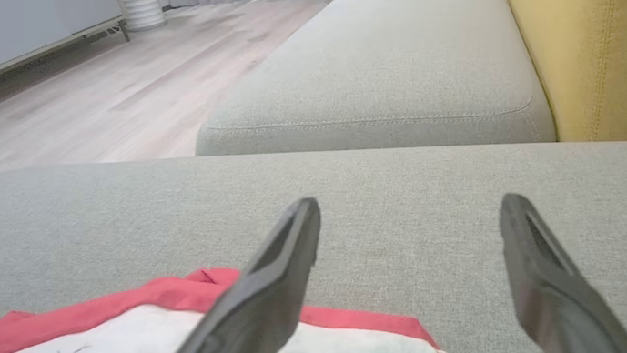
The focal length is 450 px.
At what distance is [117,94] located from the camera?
2.207 meters

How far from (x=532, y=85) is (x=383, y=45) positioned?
0.964 ft

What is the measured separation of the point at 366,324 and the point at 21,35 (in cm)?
286.4

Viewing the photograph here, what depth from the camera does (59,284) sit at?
38.2cm

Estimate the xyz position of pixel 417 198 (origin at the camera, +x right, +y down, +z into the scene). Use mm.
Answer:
(86, 19, 368)

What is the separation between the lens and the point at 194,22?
11.496 feet

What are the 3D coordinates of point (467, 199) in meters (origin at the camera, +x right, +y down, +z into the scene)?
(0.124, 0.019, 0.350)

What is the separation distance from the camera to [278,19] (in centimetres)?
310.0

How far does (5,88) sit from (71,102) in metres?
0.720

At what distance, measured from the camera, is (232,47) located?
2605 mm

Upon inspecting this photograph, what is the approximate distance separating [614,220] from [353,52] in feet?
1.994

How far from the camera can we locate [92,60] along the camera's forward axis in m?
2.905

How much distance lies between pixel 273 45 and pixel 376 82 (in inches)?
75.13

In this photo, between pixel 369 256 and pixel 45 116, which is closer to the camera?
pixel 369 256

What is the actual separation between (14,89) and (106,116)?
3.294 feet

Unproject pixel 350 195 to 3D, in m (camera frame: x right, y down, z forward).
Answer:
(0.033, 0.016, 0.397)

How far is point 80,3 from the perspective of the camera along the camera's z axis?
2.886m

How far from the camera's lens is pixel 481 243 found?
0.301 m

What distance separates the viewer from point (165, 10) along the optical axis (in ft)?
13.781

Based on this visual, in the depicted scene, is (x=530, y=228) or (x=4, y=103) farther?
(x=4, y=103)

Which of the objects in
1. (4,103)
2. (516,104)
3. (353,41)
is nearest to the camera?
(516,104)

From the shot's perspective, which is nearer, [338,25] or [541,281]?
[541,281]

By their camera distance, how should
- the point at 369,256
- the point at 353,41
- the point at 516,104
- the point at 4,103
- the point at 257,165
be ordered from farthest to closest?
the point at 4,103
the point at 353,41
the point at 516,104
the point at 257,165
the point at 369,256
